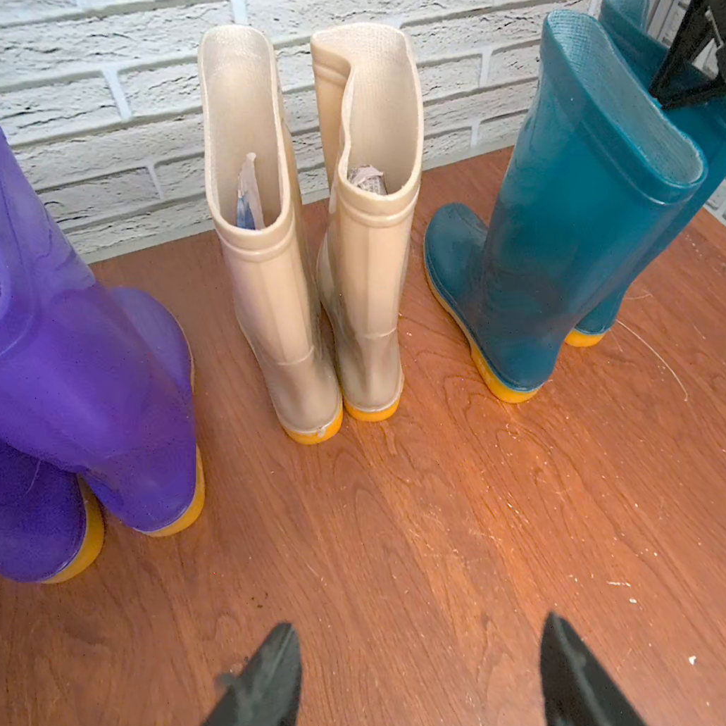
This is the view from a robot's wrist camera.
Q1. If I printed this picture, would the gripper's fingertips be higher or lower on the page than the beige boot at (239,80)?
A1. lower

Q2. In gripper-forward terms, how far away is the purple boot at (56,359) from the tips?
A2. 11.8 centimetres

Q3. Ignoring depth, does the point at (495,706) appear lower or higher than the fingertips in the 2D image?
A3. lower

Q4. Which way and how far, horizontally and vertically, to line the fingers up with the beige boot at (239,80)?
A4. 11.3 centimetres left, then 10.3 centimetres up

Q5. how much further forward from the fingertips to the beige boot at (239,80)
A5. 27.3 centimetres

